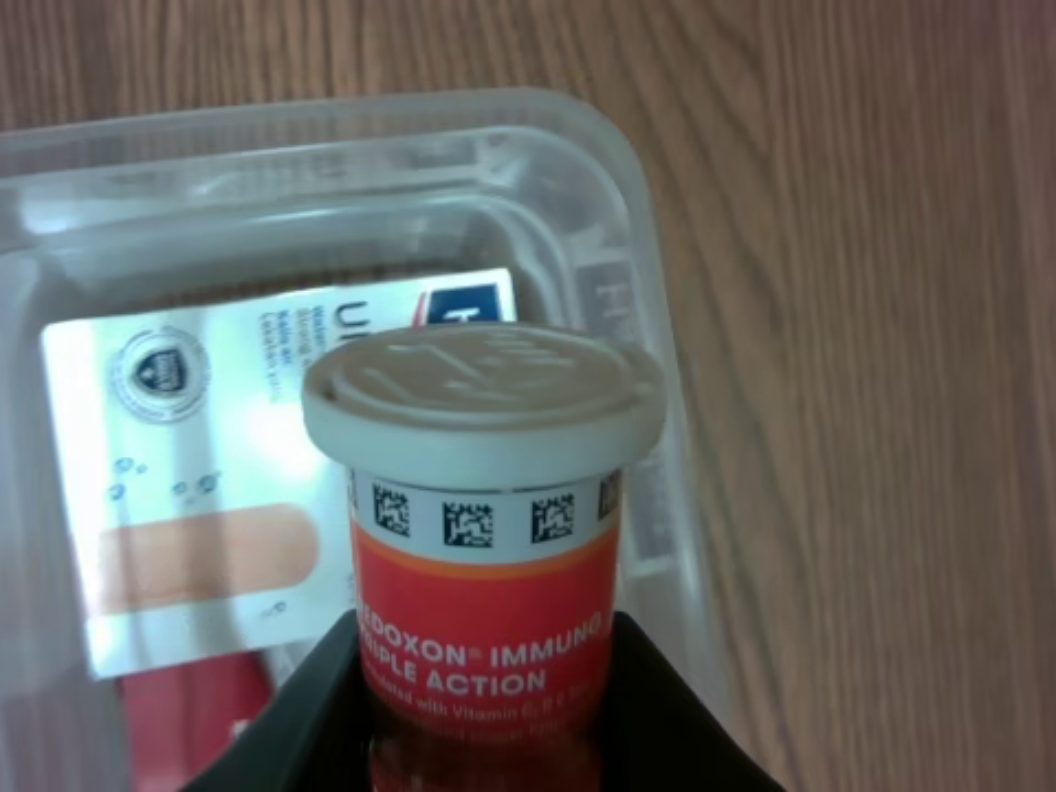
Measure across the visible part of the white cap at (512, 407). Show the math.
True size: about 3.6 cm
Edge pixels: (304, 407), (663, 407)
Apparent size = 663 - 304 = 359 px
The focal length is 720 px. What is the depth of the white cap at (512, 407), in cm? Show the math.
Depth = focal length * true size / apparent size = 720 * 3.6 / 359 = 7.2 cm
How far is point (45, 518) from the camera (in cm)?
19.5
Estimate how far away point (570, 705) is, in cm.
7.5
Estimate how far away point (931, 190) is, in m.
0.235
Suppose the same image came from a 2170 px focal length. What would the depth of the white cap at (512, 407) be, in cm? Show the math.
Depth = focal length * true size / apparent size = 2170 * 3.6 / 359 = 21.8 cm
